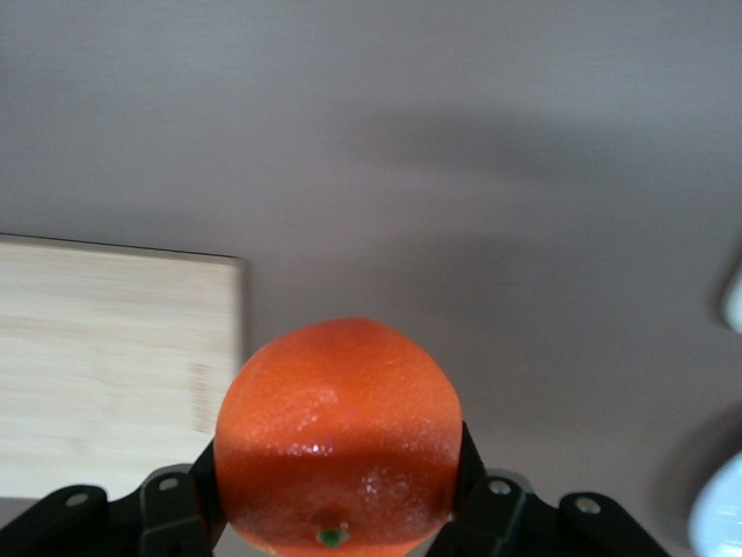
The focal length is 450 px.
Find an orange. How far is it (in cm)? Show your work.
Pixel: (339, 435)
Edges: (215, 437), (460, 437)
Apparent size = 460 − 215 = 245 px
Real size ≈ 7.2 cm
Depth = focal length × real size / apparent size = 450 × 7.2 / 245 = 13.2 cm
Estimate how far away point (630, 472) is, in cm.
43.0
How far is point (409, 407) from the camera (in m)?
0.128
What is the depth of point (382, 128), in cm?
29.2
